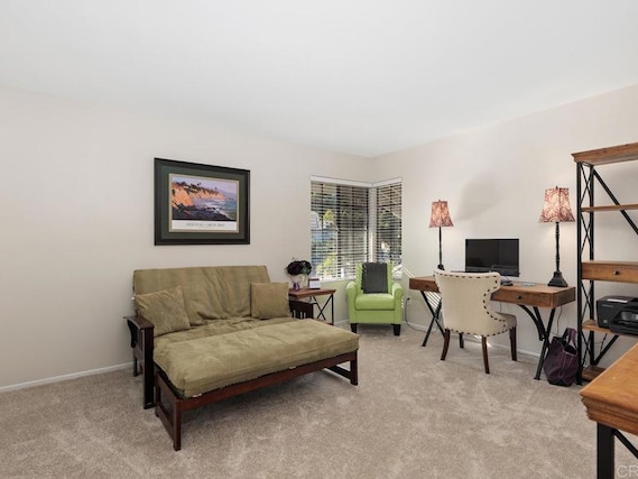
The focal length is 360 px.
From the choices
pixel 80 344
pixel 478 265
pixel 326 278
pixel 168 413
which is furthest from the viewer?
pixel 326 278

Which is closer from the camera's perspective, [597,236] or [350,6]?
[350,6]

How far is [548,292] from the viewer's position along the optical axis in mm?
2956

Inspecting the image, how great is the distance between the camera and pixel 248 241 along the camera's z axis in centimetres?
406

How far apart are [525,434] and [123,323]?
10.6 ft

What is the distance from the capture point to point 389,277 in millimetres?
4624

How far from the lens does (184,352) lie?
2331mm

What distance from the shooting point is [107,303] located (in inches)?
127

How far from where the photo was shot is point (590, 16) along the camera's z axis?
6.61 ft

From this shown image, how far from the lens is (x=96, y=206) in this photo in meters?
3.16

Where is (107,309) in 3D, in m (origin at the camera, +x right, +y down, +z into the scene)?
(-1.88, 0.62, 3.22)

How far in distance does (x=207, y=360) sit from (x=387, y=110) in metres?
2.64

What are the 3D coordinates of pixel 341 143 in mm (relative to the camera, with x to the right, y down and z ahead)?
(275, -1186, 4495)

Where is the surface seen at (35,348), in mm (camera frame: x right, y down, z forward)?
(-2269, 870, 2900)

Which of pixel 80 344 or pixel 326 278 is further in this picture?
pixel 326 278

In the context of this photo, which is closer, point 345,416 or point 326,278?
point 345,416

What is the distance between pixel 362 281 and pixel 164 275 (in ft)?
7.88

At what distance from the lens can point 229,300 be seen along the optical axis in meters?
3.52

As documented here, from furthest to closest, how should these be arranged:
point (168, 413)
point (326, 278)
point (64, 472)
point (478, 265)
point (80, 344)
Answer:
point (326, 278), point (478, 265), point (80, 344), point (168, 413), point (64, 472)

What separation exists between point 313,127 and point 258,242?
4.64 feet

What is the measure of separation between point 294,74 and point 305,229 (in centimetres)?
219

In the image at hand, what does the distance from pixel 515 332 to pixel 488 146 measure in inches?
75.8

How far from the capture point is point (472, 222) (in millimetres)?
4061
